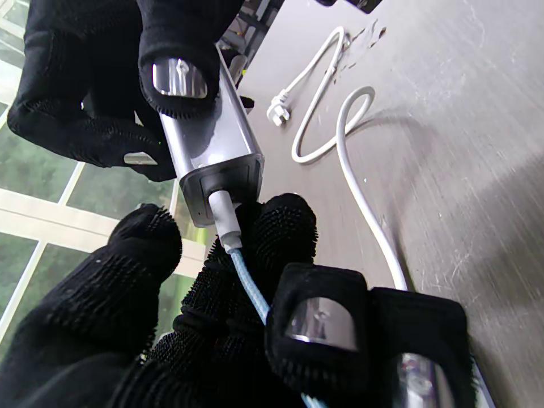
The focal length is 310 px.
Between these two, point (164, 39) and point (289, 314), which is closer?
point (289, 314)

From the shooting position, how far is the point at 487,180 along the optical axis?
18.7 centimetres

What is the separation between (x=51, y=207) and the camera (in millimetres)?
502

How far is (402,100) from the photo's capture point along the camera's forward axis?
0.869 feet

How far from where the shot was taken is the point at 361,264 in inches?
9.44

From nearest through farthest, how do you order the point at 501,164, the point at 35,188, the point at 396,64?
the point at 501,164 < the point at 396,64 < the point at 35,188

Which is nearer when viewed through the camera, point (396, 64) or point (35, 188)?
point (396, 64)

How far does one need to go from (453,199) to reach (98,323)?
7.94 inches

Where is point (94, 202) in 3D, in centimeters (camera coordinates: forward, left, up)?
(55.5, 34.1, 0.4)

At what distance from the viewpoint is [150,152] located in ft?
0.385

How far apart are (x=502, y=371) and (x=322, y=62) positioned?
367mm

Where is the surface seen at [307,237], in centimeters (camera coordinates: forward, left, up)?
(9.7, -1.0, -1.0)

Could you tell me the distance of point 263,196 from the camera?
0.429 metres

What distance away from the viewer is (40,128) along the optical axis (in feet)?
0.370

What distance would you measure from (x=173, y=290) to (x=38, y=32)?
49.8 centimetres

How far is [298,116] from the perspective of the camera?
1.369 feet

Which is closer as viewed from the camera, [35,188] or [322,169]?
[322,169]

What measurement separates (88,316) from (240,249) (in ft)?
0.148

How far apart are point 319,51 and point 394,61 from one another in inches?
5.72

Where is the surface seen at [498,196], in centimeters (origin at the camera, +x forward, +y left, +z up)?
(17.9, -11.7, 0.3)

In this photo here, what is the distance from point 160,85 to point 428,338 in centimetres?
8.7

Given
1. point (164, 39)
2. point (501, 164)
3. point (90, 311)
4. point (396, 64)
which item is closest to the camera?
point (90, 311)

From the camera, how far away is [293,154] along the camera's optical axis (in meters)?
0.376
